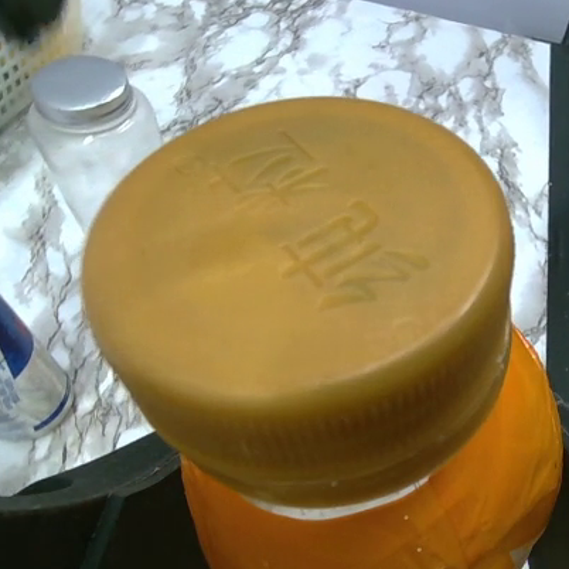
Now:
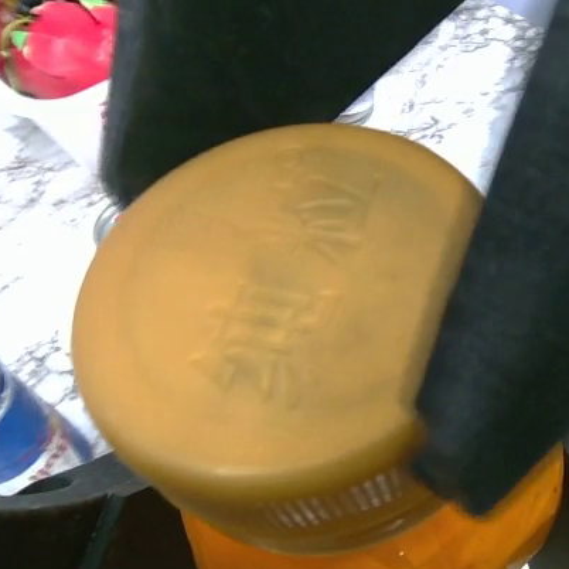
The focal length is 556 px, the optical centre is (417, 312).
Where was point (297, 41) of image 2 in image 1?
out of view
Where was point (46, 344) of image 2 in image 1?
out of view
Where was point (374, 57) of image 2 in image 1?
moved
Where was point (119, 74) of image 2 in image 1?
moved
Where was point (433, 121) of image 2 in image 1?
[218, 102]
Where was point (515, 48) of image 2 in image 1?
[279, 12]
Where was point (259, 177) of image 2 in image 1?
moved
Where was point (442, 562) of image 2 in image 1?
moved
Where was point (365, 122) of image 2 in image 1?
[147, 122]
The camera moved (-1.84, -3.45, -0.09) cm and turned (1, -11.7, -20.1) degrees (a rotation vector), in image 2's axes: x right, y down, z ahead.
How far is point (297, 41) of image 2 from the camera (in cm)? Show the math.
Same point in image 1: out of view, so can't triangulate
Depth ~ 6.8 cm
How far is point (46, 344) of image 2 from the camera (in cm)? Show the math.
Same point in image 1: out of view, so can't triangulate
Depth ~ 37.6 cm
